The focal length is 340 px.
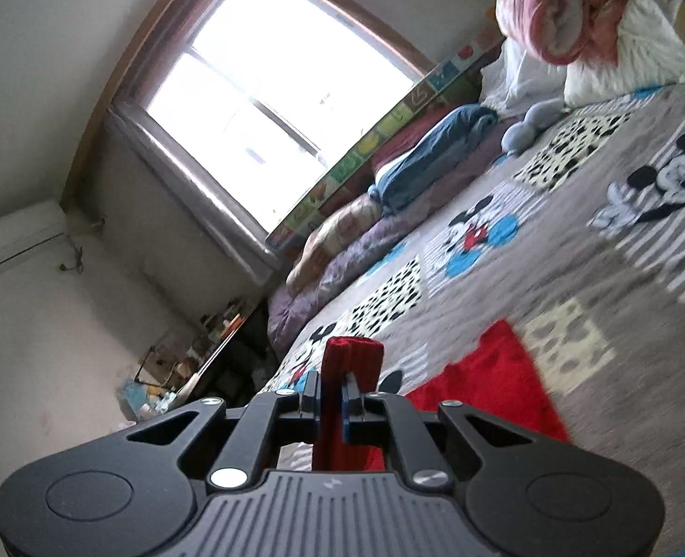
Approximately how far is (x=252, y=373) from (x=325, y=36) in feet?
6.532

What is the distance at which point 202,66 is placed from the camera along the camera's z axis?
1.650 m

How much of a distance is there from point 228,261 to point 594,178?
1880 mm

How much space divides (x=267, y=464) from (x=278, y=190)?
1.918 metres

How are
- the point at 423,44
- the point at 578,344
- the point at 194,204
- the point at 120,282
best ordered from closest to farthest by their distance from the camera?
1. the point at 578,344
2. the point at 423,44
3. the point at 194,204
4. the point at 120,282

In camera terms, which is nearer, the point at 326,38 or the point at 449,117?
the point at 449,117

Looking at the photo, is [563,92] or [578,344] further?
[563,92]

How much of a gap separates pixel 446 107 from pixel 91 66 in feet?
6.547

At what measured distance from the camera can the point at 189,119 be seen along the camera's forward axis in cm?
178.5

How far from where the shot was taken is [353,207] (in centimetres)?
142.0

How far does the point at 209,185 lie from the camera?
5.987 feet

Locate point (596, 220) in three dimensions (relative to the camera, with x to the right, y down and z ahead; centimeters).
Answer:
(34.0, -8.2, 36.4)

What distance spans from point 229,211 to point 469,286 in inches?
60.88

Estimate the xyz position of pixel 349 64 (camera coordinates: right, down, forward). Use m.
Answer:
(0.048, -1.133, 1.572)

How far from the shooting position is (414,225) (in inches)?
46.72

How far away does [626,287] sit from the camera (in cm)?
25.6

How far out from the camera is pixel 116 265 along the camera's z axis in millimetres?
2123

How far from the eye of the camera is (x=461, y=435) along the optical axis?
68 mm

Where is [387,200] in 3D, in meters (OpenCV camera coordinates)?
(0.166, -0.288, 1.245)

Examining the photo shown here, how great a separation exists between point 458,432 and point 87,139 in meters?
2.595

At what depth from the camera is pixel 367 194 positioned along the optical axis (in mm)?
1457

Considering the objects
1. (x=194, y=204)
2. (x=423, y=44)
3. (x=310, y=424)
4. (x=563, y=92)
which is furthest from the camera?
(x=194, y=204)

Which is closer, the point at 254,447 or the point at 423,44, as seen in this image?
the point at 254,447
